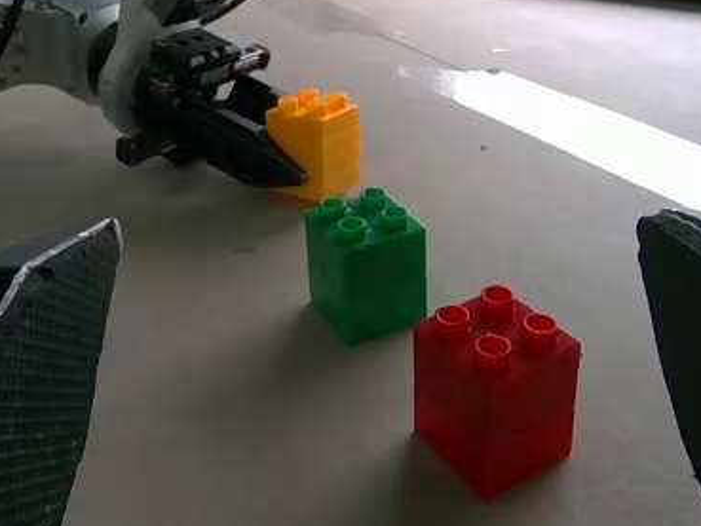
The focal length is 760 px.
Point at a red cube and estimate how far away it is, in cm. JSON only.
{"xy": [494, 363], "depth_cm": 17.7}
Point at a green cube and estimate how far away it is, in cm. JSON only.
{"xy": [363, 242], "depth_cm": 23.9}
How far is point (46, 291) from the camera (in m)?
0.08
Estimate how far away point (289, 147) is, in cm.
33.2
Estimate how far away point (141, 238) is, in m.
0.32
